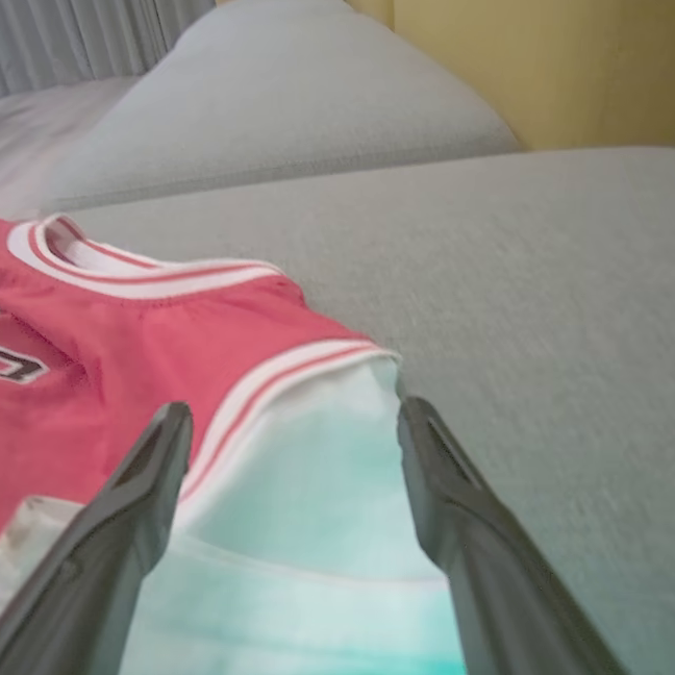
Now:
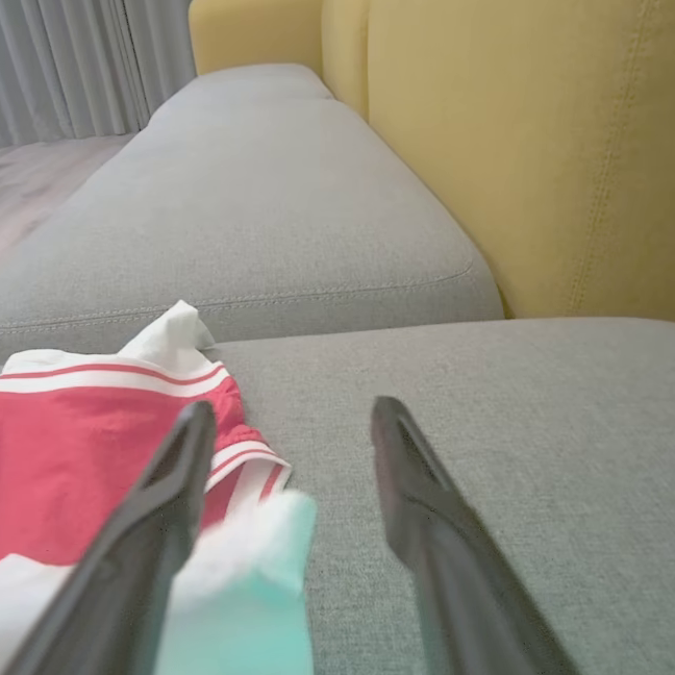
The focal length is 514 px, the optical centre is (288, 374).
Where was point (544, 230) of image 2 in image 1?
[563, 88]
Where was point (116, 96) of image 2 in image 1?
[133, 35]
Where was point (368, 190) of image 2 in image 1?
[400, 73]
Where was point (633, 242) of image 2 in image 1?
[643, 88]
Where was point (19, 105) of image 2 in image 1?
[37, 47]
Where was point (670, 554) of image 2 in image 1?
[646, 242]
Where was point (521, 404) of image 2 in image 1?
[537, 181]
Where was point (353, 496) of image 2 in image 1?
[407, 227]
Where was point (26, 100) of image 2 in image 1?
[43, 42]
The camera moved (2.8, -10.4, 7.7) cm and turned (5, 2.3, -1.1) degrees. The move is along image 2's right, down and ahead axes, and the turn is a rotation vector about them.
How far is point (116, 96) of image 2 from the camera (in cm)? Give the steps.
In image 1: (133, 35)
Lens distortion: small
Corrected for the turn = (133, 35) rotated by (-5, -2.3, 1.1) degrees = (125, 89)
Disparity in x = 125 - 116 = 9 px, too small to triangulate
Depth by eye ~ 312.4 cm
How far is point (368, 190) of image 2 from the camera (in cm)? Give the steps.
In image 1: (400, 73)
Lens distortion: small
Corrected for the turn = (400, 73) rotated by (-5, -2.3, 1.1) degrees = (379, 134)
Disparity in y = 134 - 190 = -56 px
Pixels from centre = 134 - 374 = -240 px
Depth = (focal length * move down - pixels from centre * move ahead) / disparity = (514 * (-10.4) - (-240) * 7.7) / (-56) = (-5345.6 - (-1848)) / (-56) = -3497.6 / (-56) = 62.5 cm
